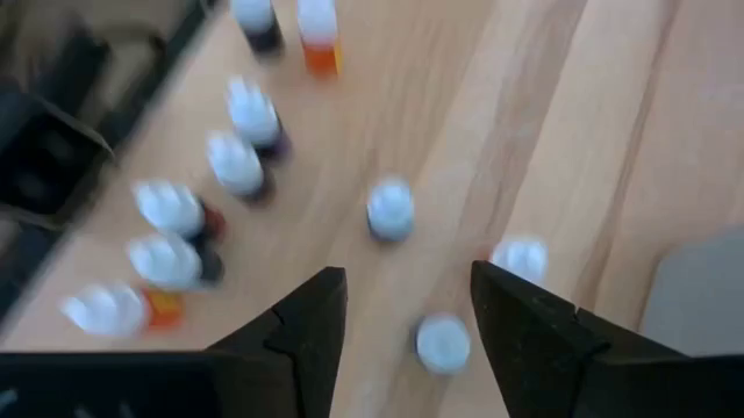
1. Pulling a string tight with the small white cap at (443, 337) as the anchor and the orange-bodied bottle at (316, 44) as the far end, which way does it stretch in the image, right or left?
Left
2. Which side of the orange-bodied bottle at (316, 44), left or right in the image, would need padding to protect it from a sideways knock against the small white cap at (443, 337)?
Right
